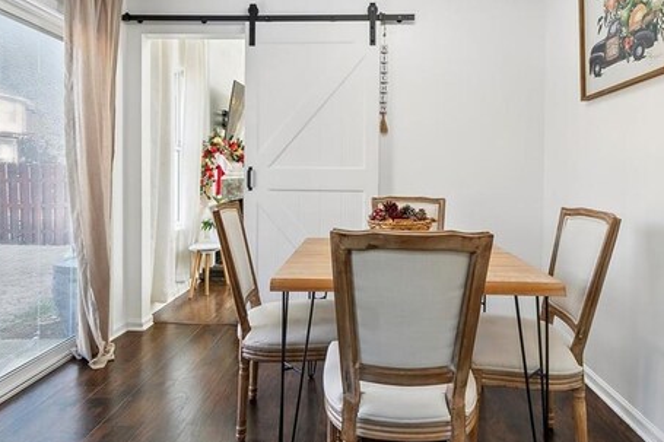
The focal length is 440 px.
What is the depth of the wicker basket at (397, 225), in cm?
183.3
